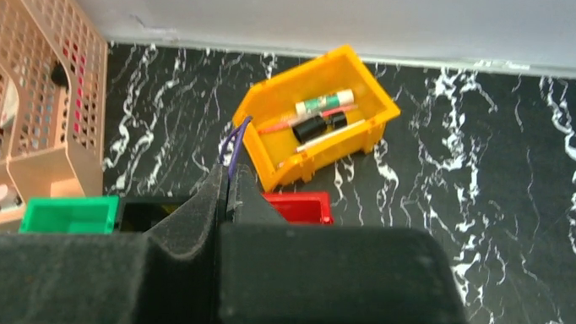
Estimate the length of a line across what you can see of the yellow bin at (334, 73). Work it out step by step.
True size ≈ 18.3 cm
Edges: (247, 148), (381, 86)
Size in pixels = sqrt((381 - 247)^2 + (148 - 86)^2) = 148 px
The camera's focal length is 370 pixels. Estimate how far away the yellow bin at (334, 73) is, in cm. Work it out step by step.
Distance = focal length * true size / size in pixels = 370 * 18.3 / 148 = 45.8 cm
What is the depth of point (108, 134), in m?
0.574
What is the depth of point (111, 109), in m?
0.596
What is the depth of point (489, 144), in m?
0.461
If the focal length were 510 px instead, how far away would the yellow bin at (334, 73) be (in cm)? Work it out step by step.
Distance = focal length * true size / size in pixels = 510 * 18.3 / 148 = 63.1 cm
